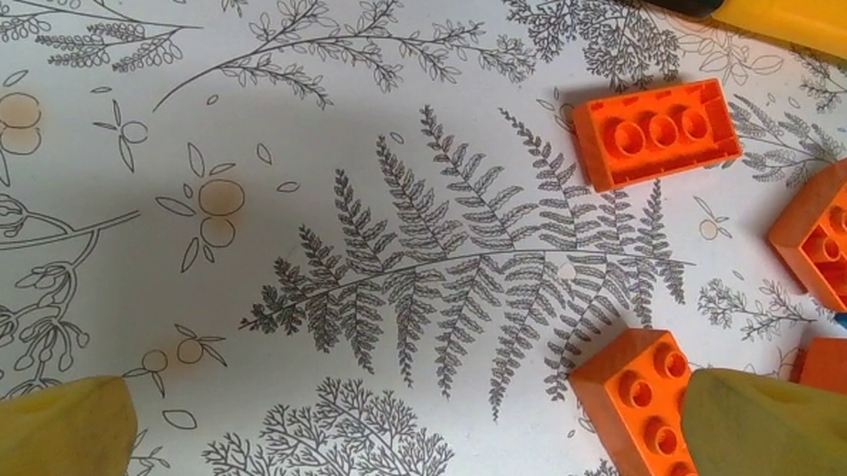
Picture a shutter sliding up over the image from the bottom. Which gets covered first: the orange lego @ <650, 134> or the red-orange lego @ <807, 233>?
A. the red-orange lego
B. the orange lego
A.

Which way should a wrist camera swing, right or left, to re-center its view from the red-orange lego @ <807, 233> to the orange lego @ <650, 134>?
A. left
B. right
A.

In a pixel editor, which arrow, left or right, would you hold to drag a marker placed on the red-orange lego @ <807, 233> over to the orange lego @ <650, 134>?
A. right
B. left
B.

